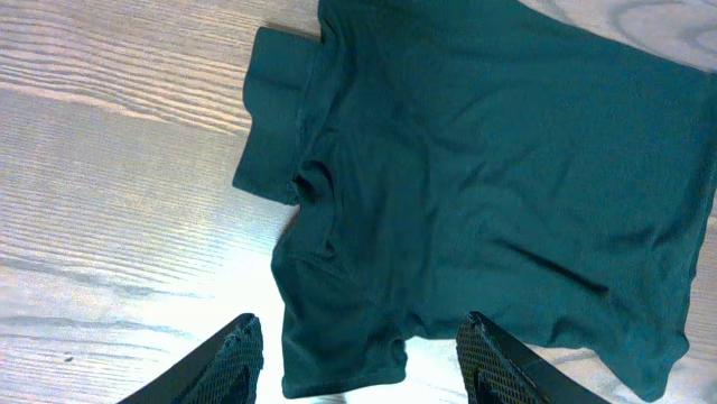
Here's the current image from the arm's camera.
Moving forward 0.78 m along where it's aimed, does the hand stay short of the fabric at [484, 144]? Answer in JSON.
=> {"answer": false}
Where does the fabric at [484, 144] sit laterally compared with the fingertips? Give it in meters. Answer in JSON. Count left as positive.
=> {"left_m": -0.152}
